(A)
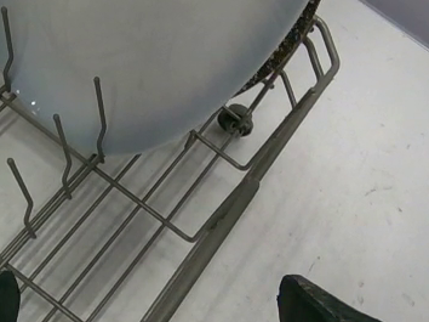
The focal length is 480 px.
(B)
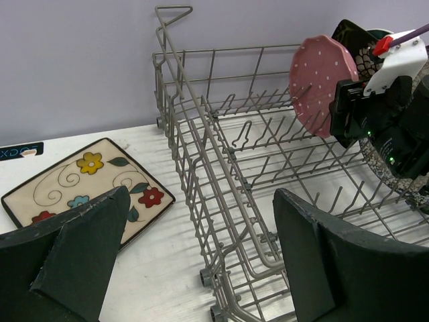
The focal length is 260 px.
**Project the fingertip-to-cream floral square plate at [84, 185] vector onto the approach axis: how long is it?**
18.7cm.

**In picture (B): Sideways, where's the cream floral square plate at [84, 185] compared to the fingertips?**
Left: 22.3cm.

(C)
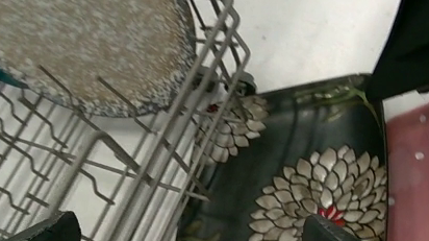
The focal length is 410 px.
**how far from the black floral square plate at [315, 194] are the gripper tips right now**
23.6cm.

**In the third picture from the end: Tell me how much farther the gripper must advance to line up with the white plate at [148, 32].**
20.3cm.

